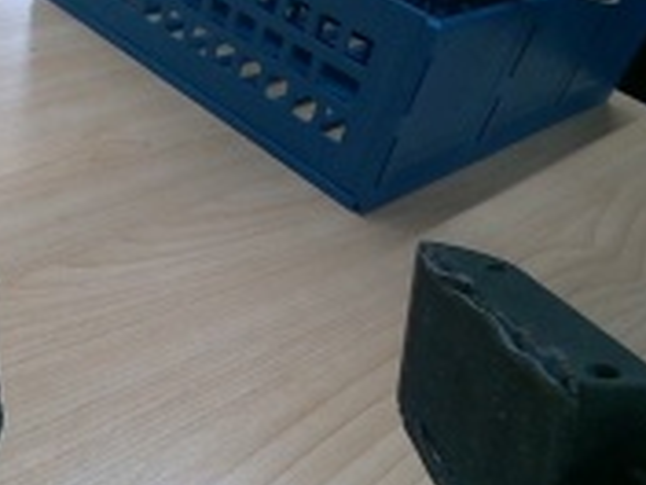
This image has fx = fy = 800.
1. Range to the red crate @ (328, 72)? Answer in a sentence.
I can't find the red crate in this picture.
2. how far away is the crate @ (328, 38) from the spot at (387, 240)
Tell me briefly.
approx 9.0 cm
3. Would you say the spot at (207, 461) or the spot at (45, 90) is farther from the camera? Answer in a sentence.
The more distant is the spot at (45, 90).
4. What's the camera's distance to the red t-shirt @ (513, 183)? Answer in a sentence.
I can't answer that: there isn't a red t-shirt in the photo.
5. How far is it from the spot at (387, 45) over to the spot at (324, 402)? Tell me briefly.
Around 14.7 cm.
